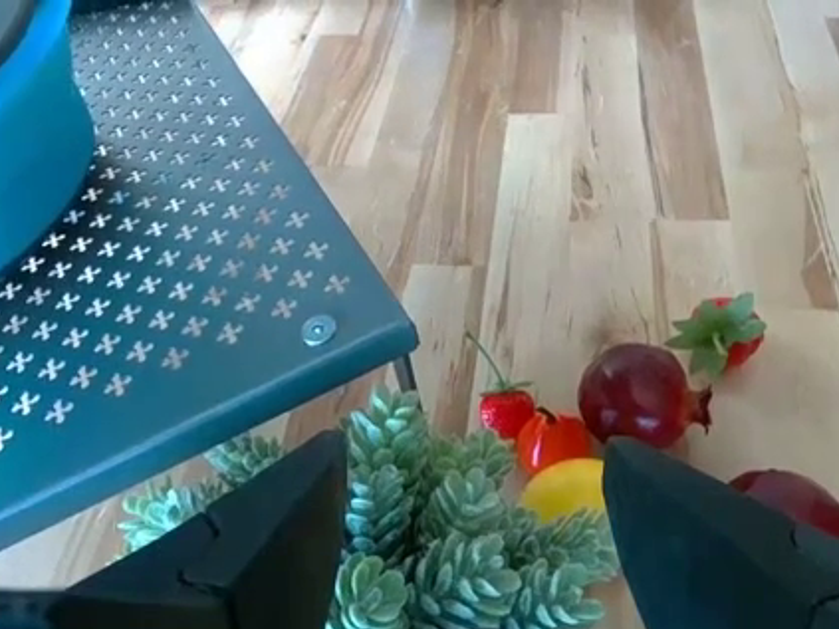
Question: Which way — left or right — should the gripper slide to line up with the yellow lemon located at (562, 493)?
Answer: right

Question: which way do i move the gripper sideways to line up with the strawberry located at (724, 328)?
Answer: right

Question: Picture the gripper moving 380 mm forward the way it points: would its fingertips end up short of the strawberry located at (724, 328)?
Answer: no

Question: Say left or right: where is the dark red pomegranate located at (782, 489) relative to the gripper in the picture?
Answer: right

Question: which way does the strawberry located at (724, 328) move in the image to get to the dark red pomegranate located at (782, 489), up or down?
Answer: down

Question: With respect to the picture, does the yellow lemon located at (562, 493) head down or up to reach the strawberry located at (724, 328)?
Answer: up

